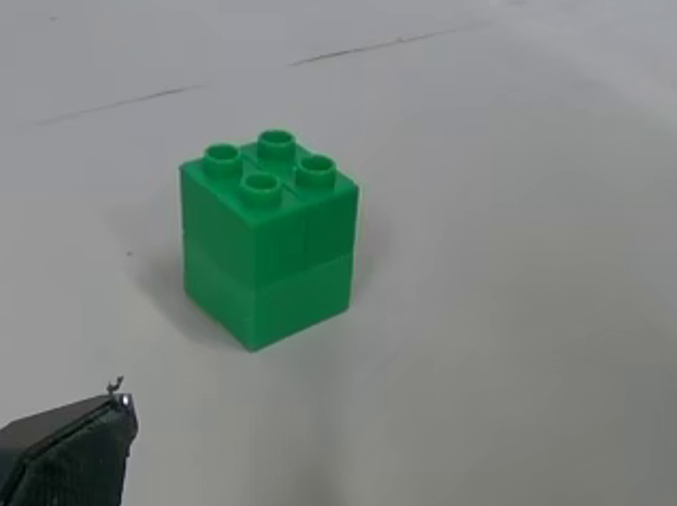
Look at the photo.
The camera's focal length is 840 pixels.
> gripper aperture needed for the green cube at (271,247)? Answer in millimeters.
My estimate is 42 millimeters.
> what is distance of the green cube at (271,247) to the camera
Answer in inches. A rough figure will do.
I'd estimate 7 inches.
